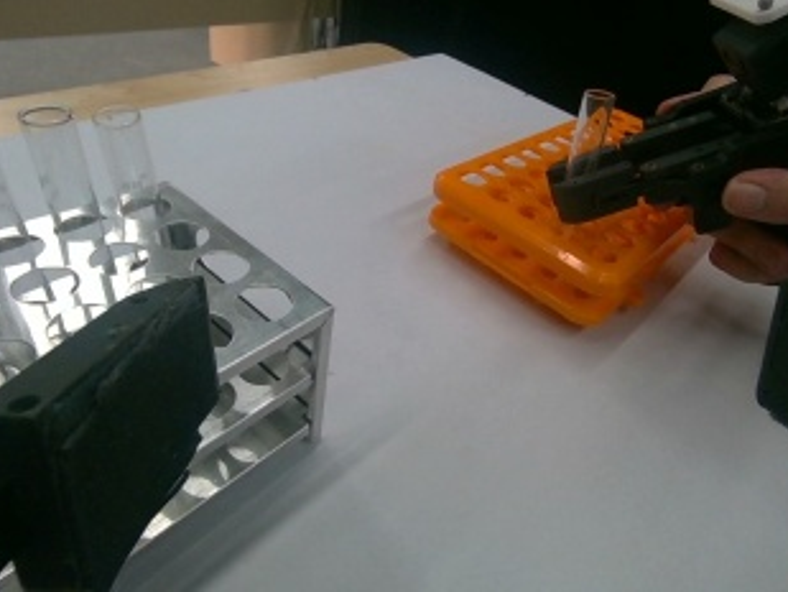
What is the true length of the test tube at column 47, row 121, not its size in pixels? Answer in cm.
4

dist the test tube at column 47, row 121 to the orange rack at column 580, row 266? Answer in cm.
23

